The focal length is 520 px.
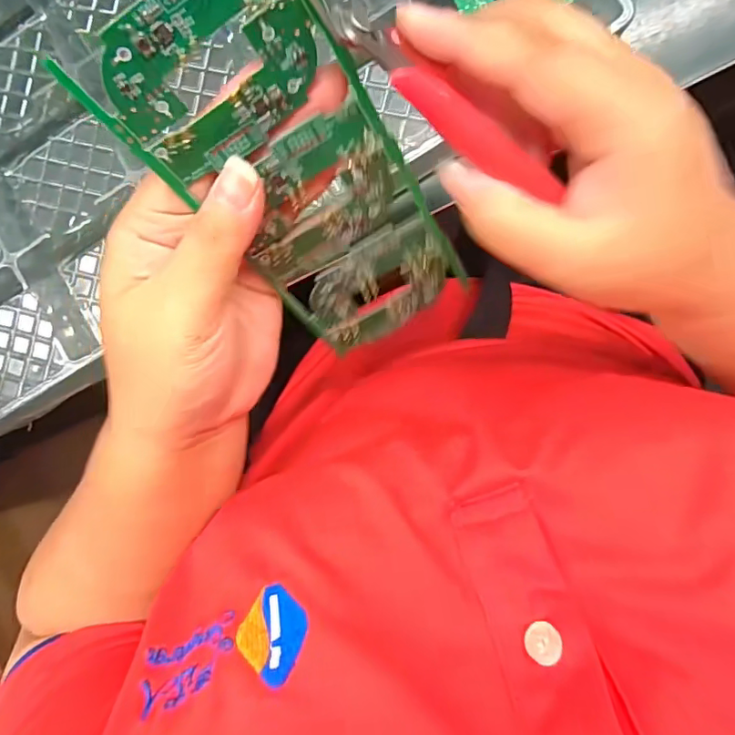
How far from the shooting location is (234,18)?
0.403 ft

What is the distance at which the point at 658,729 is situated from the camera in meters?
0.160

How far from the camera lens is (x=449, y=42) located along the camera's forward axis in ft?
0.468

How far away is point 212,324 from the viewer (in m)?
0.169

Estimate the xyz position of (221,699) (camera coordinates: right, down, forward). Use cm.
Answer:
(-5.0, 10.6, 18.7)

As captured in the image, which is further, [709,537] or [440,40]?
[709,537]

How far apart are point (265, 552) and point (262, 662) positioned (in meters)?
0.037

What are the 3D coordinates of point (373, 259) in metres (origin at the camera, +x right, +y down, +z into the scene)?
(0.001, -0.046, 0.211)

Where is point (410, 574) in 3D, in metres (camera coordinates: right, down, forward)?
(0.013, 0.071, 0.204)

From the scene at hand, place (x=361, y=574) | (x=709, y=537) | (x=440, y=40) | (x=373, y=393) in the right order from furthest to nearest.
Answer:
(x=373, y=393) → (x=361, y=574) → (x=709, y=537) → (x=440, y=40)

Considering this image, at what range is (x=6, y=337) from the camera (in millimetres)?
323

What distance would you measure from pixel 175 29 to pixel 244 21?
0.019m

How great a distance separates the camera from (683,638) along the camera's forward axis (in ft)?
0.575

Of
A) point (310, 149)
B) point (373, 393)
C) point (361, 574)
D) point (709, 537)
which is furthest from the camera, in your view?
point (373, 393)

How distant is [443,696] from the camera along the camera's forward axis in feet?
0.594

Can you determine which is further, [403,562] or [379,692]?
[403,562]

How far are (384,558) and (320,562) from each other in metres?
0.024

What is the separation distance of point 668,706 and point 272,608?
0.119 metres

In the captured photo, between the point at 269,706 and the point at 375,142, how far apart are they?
0.186 m

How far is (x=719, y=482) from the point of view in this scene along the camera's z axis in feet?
0.631

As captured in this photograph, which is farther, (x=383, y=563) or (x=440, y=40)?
(x=383, y=563)

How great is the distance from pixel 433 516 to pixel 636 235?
0.400ft

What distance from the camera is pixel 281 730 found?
0.180m
